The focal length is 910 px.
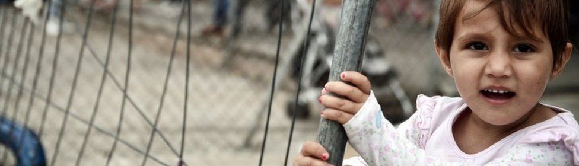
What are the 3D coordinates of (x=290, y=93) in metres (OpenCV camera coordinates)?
(0.01, 0.07, 6.44)

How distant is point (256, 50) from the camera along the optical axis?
6.98m

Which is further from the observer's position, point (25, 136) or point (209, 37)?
point (209, 37)

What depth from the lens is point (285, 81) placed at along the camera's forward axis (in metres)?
6.74

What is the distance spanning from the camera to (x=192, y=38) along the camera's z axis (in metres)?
8.02

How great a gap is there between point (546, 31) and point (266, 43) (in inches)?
220

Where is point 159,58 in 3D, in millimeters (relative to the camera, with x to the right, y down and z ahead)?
(-1082, -200, 7562)

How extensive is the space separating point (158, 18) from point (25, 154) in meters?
5.81

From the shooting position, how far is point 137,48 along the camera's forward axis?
7930 millimetres

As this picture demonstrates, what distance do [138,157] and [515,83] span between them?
145 inches

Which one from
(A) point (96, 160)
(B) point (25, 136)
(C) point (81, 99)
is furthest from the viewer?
(C) point (81, 99)

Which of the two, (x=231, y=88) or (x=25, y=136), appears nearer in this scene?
(x=25, y=136)

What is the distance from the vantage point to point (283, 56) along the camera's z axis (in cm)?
702

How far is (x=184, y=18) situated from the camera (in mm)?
9164

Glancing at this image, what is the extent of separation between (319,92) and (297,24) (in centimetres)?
45

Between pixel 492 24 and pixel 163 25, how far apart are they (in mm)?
7560

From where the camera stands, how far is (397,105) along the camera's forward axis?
599 centimetres

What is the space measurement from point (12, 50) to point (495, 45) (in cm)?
645

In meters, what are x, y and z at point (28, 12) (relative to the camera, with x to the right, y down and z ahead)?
(-0.78, -0.21, 2.72)

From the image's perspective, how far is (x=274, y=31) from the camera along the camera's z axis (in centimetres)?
684

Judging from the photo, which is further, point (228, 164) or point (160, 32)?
point (160, 32)

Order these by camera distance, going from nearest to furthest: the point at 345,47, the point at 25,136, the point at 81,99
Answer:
the point at 345,47 → the point at 25,136 → the point at 81,99

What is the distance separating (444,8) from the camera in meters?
1.61
